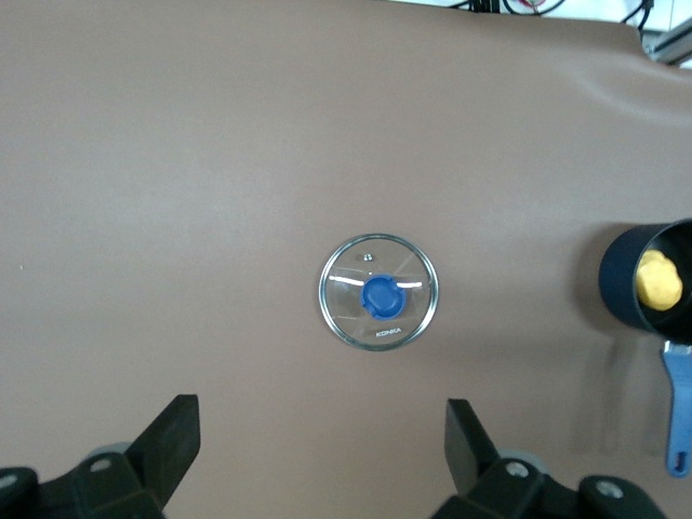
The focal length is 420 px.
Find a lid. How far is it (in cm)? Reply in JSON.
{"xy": [344, 314], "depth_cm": 62.0}
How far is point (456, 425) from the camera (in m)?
0.133
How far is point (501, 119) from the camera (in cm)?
61.3
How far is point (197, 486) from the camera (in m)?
0.624
